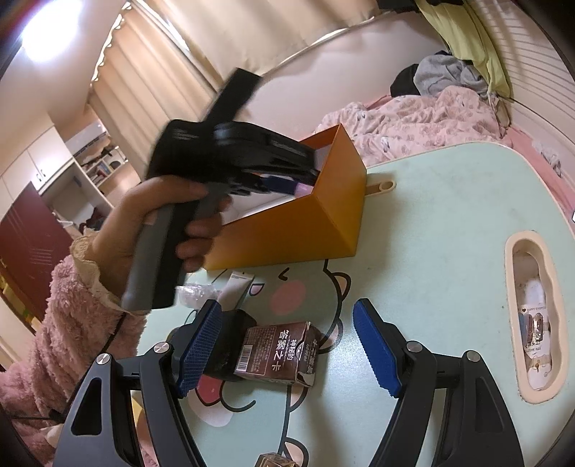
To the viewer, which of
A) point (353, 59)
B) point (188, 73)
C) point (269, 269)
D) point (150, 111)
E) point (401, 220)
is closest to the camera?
point (401, 220)

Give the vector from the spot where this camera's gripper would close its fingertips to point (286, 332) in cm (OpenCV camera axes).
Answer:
(-0.2, 2.1, 0.7)

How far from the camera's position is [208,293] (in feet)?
0.853

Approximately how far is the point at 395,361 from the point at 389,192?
0.182m

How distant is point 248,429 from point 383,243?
17.6 centimetres

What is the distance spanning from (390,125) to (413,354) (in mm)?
917

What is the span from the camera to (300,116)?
1359mm

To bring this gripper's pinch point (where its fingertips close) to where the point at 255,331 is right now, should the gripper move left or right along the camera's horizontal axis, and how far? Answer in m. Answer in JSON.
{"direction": "left", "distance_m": 0.025}

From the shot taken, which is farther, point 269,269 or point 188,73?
point 188,73

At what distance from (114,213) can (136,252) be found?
3.4 cm

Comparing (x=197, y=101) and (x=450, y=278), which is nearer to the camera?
(x=450, y=278)

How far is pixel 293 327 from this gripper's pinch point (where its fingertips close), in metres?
0.019

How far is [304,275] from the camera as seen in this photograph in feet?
0.647

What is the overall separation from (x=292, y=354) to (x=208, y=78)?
1.726 meters

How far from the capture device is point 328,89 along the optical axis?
3.756 ft

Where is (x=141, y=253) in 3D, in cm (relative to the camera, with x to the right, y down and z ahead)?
(-9.9, 0.6, 12.6)

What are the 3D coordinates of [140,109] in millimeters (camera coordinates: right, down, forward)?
(-1413, -1292, 1473)

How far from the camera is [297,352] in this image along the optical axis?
0.121m

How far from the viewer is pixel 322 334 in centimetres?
14.4

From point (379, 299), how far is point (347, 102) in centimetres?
144.5

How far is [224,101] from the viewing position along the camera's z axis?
140mm

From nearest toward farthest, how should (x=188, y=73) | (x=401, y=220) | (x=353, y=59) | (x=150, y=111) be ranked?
(x=401, y=220) < (x=353, y=59) < (x=188, y=73) < (x=150, y=111)

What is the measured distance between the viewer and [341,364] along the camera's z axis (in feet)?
0.391

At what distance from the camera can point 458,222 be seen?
5.12 inches

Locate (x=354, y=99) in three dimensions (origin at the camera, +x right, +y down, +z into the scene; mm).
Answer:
(428, -921, 1142)

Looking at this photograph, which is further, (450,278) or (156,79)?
(156,79)

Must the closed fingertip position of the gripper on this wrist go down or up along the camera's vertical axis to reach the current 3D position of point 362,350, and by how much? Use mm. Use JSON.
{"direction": "down", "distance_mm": 28}
